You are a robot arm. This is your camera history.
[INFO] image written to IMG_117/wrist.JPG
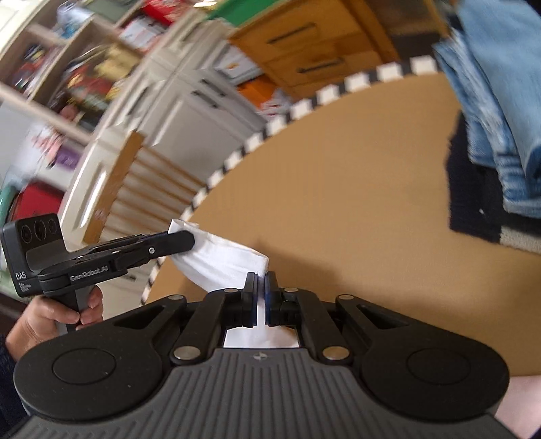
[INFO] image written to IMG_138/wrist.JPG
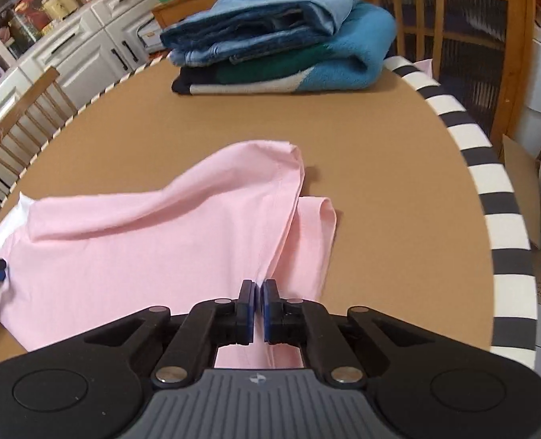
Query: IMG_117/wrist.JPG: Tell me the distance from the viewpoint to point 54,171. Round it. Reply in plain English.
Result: Estimated at 75 centimeters.
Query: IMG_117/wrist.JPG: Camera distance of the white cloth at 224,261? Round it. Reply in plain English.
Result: Around 19 centimeters.
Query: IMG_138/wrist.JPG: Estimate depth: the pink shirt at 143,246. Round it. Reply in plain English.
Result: That's 24 centimeters.
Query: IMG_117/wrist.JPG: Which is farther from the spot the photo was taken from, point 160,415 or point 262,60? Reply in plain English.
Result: That's point 262,60.
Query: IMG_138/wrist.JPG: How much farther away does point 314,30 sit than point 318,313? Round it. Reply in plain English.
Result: Roughly 14 centimeters.
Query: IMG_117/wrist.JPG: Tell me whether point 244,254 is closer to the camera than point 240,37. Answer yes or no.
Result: Yes.
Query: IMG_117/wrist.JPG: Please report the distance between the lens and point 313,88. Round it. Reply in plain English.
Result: 77 centimeters from the camera.
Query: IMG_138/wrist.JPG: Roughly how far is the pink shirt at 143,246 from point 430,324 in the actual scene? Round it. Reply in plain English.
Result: ~22 centimeters
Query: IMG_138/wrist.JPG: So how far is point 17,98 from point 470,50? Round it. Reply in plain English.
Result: They're about 155 centimeters apart.
